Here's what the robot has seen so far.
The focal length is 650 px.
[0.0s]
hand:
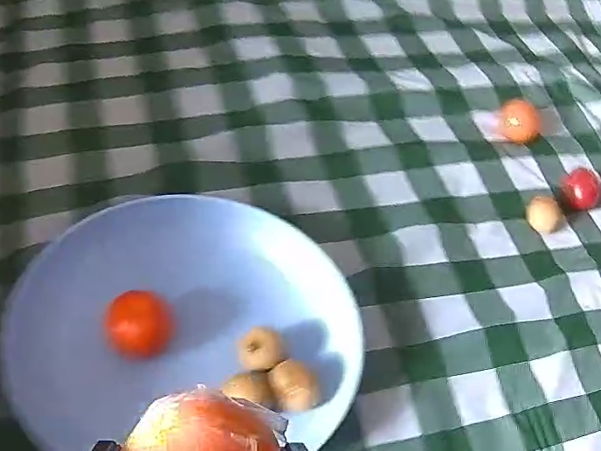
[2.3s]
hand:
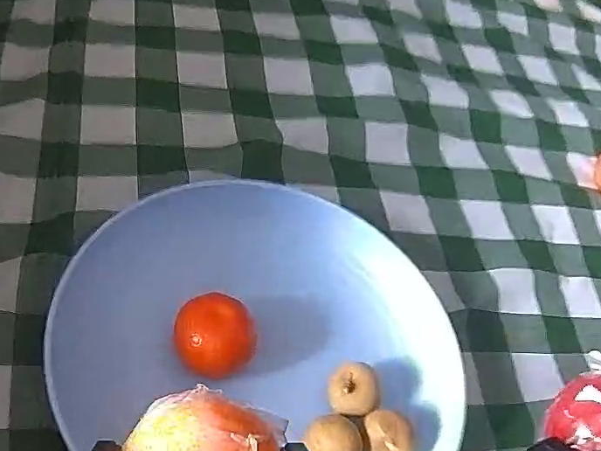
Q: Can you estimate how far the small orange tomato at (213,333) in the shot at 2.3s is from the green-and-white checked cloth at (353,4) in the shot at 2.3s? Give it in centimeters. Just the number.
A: 34.5
